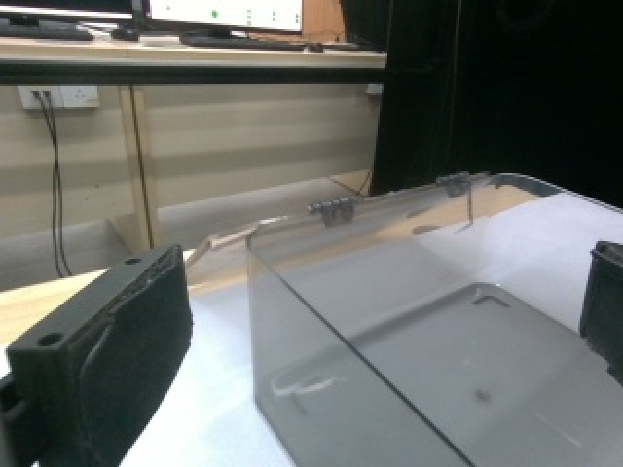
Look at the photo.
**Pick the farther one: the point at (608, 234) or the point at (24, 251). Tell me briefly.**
The more distant is the point at (24, 251).

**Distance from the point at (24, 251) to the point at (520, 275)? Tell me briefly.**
They're about 175.1 centimeters apart.

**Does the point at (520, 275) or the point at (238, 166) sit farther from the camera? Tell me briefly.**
The farther one is the point at (238, 166).

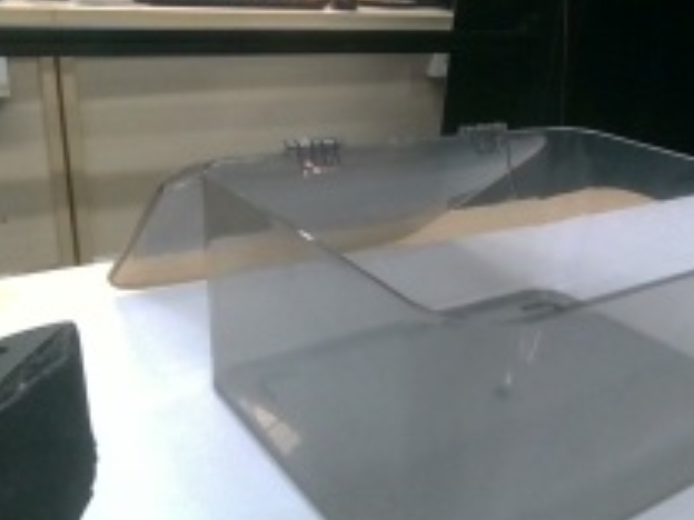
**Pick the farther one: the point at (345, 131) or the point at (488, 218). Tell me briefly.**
The more distant is the point at (345, 131).

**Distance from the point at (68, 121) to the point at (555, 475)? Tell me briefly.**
They're about 137.9 centimeters apart.

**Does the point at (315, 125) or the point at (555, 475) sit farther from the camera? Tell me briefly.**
The farther one is the point at (315, 125).

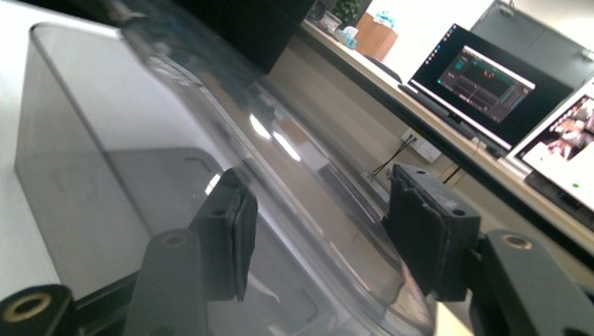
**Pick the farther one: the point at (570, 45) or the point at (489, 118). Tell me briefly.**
The more distant is the point at (570, 45).

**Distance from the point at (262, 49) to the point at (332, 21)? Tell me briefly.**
They're about 81.0 centimeters apart.

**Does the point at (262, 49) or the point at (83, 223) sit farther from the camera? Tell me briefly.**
The farther one is the point at (262, 49).

